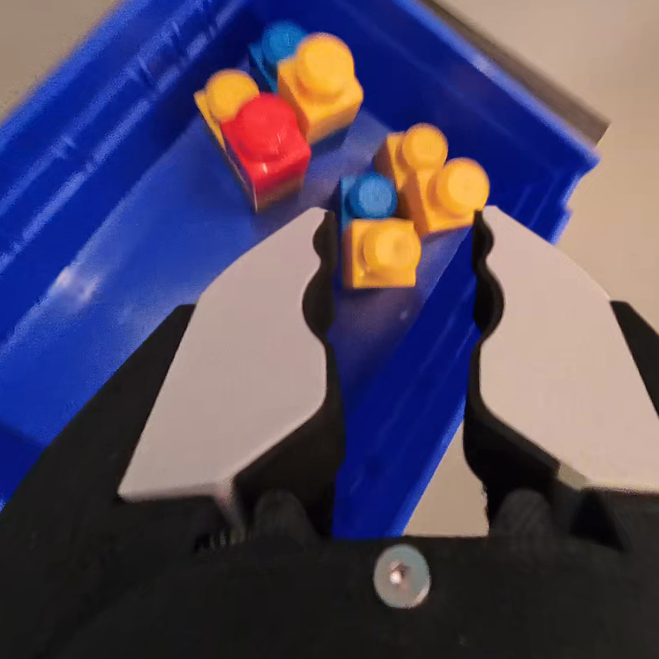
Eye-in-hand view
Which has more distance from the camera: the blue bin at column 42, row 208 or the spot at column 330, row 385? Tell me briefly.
That would be the blue bin at column 42, row 208.
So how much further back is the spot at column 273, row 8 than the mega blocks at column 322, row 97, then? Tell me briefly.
4.5 cm farther.
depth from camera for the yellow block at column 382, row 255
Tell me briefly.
Roughly 20.8 cm from the viewpoint.
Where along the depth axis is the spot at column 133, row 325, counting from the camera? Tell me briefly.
The depth is 29.4 cm.
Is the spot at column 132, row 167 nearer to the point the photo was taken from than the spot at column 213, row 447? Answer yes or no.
No
